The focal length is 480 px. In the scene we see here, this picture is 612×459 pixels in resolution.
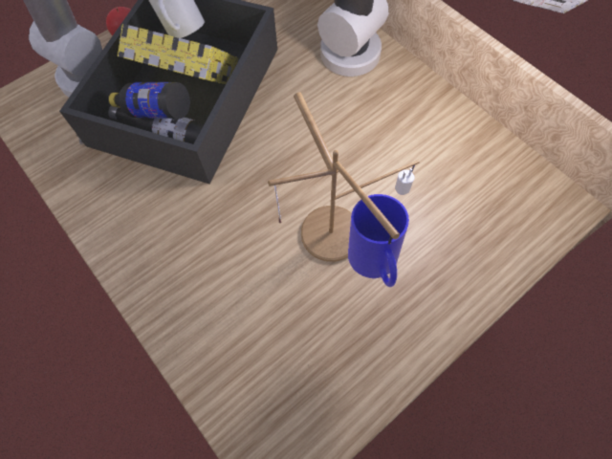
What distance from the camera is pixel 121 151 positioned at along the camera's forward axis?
3.304 feet

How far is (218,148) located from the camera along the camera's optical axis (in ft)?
3.24

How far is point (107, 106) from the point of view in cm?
105.9

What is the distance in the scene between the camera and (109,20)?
1.12 meters

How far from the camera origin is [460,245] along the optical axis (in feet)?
3.05

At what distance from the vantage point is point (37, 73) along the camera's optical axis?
45.03 inches

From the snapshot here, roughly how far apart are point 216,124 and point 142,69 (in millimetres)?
337

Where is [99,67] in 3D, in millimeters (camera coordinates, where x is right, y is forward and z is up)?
(-431, 997, 339)

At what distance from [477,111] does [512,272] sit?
1.250ft

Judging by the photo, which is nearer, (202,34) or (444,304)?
(444,304)

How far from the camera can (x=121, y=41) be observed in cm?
98.7

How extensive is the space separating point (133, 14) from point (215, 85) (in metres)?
0.23

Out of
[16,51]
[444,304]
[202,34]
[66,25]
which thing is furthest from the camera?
[16,51]

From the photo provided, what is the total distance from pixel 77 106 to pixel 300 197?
48.9 cm

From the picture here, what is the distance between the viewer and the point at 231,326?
0.87 m

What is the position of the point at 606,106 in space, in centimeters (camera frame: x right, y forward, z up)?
(130.0, 206.1, 53.1)

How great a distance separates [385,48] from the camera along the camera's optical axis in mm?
1152

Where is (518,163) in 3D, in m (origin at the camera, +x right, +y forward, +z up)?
(0.449, 1.006, 0.140)

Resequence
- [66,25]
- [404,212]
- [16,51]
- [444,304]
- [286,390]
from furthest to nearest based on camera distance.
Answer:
[16,51], [66,25], [444,304], [286,390], [404,212]

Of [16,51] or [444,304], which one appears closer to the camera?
[444,304]

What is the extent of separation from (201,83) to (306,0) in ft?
1.21

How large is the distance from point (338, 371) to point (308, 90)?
2.074 ft
